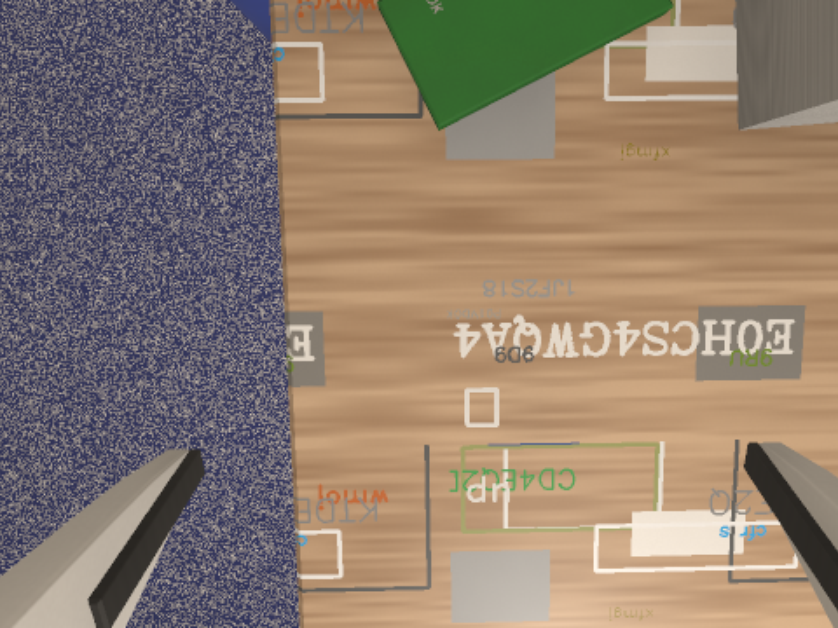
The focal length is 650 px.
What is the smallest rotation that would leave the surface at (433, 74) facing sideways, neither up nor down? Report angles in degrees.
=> around 90°
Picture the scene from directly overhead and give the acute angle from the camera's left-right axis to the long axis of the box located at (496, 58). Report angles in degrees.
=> around 27°
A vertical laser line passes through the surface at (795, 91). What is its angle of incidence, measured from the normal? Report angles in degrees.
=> around 90°
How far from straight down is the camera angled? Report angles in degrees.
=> around 8°
